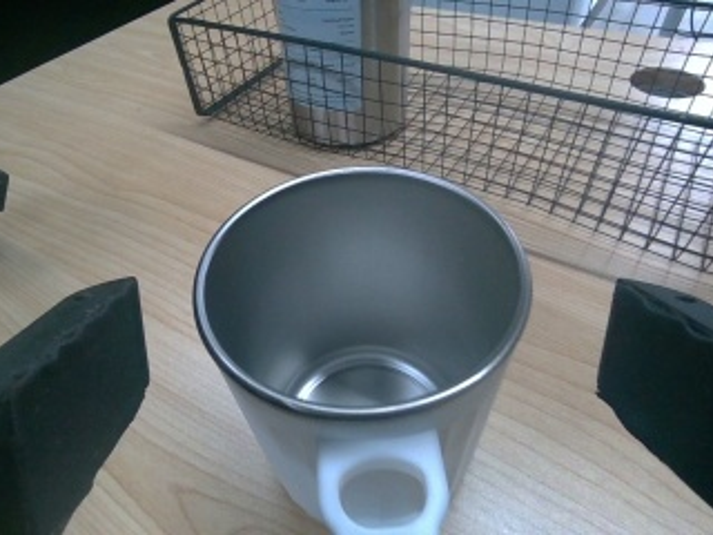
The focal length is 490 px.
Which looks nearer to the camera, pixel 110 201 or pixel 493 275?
pixel 493 275

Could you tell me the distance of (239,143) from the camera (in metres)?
0.358

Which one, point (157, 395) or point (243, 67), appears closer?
point (157, 395)

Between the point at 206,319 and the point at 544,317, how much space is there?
176mm

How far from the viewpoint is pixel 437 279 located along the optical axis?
168mm

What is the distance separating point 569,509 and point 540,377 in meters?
0.054

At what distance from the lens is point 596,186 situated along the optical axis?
11.82 inches

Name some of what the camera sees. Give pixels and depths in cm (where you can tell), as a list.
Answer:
- steel-lined mug (364,335): 20.1 cm
- handle (382,493)

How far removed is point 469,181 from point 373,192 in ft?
0.562

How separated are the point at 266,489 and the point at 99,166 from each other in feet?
0.916

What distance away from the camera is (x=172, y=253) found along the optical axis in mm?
283

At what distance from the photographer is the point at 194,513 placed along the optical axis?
0.183 metres

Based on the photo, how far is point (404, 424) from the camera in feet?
0.349

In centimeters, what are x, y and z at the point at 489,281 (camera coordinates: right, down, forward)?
(3.9, 0.4, 14.5)

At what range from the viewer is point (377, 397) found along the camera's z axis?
20.2 cm

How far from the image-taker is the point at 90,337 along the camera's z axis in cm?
6.8

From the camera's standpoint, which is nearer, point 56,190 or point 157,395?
point 157,395

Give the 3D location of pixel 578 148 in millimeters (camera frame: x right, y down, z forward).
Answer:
(146, -79, 328)
